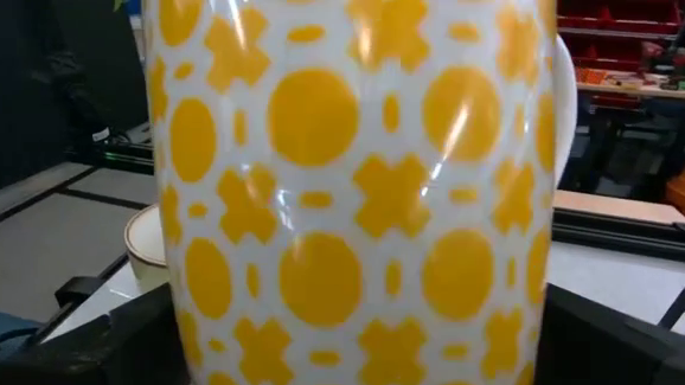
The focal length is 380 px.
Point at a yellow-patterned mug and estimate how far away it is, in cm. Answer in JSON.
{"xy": [359, 213], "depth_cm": 5.5}
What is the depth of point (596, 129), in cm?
231.6
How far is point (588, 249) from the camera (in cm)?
50.4
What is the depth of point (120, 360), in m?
0.063
